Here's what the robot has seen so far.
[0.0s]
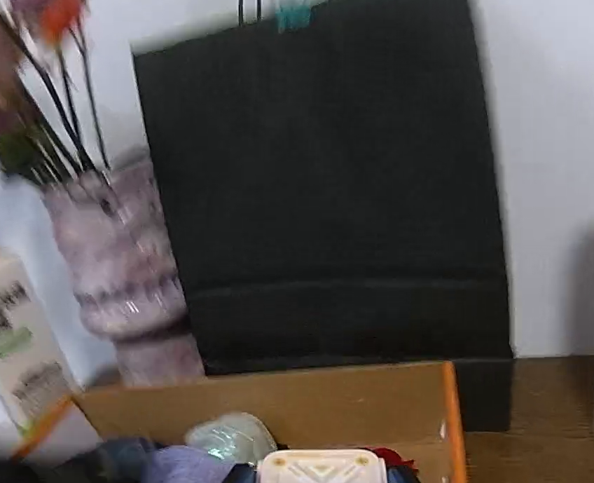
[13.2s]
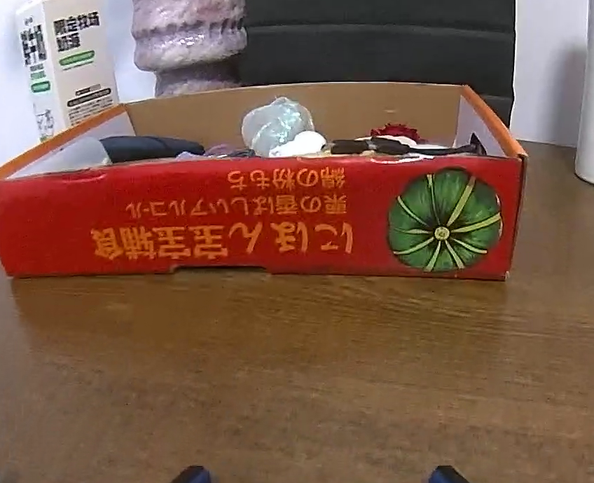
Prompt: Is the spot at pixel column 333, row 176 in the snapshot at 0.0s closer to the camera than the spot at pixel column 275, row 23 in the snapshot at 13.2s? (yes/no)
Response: Yes

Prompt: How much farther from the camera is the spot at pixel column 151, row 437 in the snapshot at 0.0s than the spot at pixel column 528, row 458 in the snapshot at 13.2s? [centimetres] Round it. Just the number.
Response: 25

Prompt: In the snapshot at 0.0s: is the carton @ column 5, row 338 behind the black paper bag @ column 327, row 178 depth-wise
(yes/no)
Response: Yes

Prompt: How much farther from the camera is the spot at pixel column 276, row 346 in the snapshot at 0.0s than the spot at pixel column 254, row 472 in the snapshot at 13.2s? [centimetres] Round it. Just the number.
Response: 24

